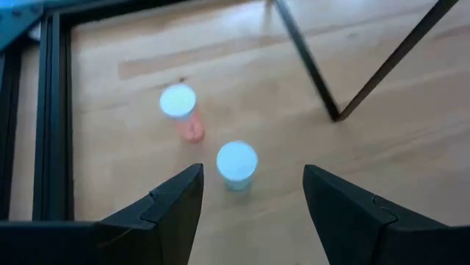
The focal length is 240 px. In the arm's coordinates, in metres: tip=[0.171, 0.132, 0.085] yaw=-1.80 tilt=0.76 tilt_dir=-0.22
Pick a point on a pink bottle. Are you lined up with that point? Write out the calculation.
Pink bottle: at (178, 99)
Spot straight below the gripper: (250, 204)
Offset right in the image: about -0.052 m
Offset up in the image: about 0.066 m
Image right, in the arm's axes = (cos(yaw), sin(yaw)) = (cos(-1.80), sin(-1.80)) = (-0.227, -0.974)
Image up, in the arm's axes = (-sin(yaw), cos(yaw)) = (0.974, -0.227)
Move = offset right * image right + offset up * image up = -0.052 * (-0.227, -0.974) + 0.066 * (0.974, -0.227) = (0.076, 0.036) m
Goal = tip + move = (0.171, 0.132) + (0.076, 0.036) = (0.247, 0.168) m
Length of the move = sqrt(0.076^2 + 0.036^2) = 0.084 m
Lined up (within 0.02 m)? 0.084 >= 0.02, so no
